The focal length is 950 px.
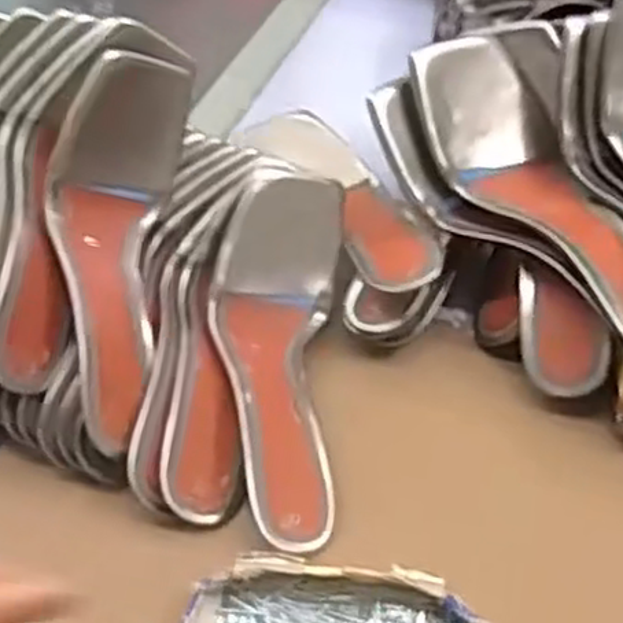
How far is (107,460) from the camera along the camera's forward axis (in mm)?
497

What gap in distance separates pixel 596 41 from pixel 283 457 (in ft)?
0.949

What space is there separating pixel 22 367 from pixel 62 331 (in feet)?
0.103

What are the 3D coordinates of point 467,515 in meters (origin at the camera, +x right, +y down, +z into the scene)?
(0.082, 0.108, 0.504)

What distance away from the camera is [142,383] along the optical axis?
1.672 ft

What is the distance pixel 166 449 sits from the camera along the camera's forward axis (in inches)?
19.23

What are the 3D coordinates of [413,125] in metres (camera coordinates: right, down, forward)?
(0.059, -0.107, 0.560)

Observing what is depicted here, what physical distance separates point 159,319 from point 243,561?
0.517 ft

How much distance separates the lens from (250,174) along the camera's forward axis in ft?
1.875

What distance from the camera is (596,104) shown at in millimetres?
546

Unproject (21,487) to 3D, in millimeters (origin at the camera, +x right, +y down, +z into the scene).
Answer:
(-160, 97, 516)

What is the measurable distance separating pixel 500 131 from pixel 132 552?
315mm

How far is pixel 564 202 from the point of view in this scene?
560mm

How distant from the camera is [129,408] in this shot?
0.500 meters

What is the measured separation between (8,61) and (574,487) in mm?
401

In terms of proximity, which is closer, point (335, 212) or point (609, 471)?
point (609, 471)

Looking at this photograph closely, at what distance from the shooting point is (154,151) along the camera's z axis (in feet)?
1.867

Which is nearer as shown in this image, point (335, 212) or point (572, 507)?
point (572, 507)

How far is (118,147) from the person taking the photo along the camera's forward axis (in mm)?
552

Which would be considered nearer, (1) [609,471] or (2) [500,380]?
(1) [609,471]

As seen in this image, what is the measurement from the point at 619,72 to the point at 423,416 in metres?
0.220
